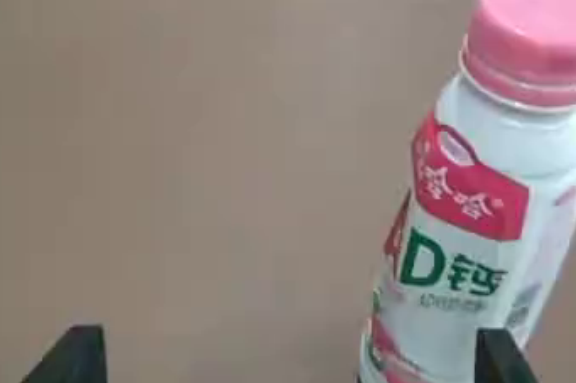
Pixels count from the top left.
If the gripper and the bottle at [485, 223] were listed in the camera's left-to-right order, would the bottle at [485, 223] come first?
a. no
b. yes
a.
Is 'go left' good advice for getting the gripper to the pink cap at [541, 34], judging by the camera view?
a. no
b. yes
a.
